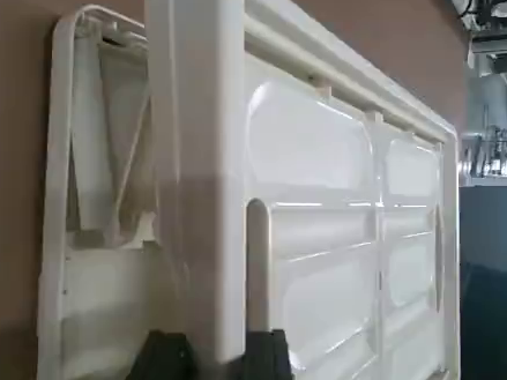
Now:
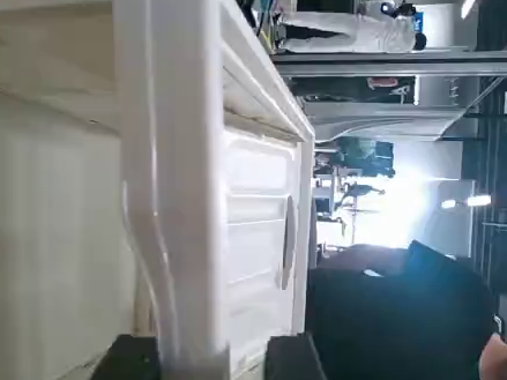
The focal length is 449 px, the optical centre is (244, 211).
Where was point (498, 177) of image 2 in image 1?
out of view
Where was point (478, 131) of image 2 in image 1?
out of view
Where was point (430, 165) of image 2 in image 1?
out of view
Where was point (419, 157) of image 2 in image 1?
out of view
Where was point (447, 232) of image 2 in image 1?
out of view
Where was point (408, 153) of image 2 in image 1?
out of view
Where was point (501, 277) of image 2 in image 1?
out of view
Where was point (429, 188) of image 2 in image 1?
out of view
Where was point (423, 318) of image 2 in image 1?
out of view
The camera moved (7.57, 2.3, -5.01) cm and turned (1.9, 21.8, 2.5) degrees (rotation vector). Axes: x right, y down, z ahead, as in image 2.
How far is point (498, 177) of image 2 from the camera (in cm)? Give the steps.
Same point in image 1: out of view, so can't triangulate
Depth ≈ 548.4 cm
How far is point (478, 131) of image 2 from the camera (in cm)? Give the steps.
Same point in image 1: out of view, so can't triangulate
Depth ≈ 597.8 cm
